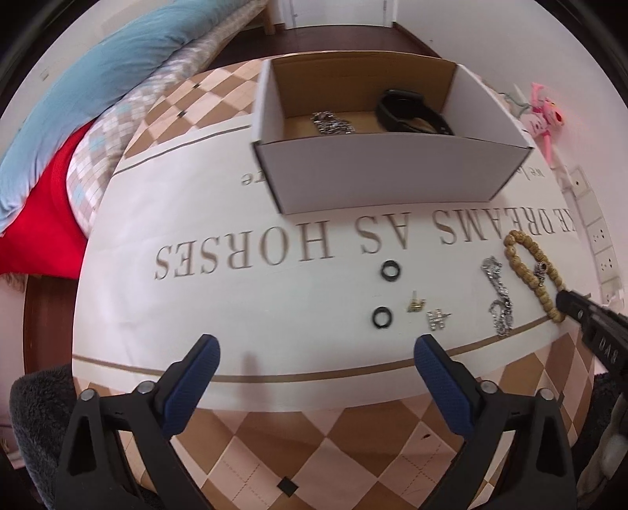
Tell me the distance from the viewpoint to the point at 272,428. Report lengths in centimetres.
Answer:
12.5 cm
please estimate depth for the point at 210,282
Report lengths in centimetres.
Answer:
15.9 cm
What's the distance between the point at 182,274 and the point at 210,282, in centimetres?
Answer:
2.7 cm
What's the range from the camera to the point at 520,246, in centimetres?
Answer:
14.9 cm
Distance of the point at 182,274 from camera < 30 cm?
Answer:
yes
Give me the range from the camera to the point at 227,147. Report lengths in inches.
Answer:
7.9 in
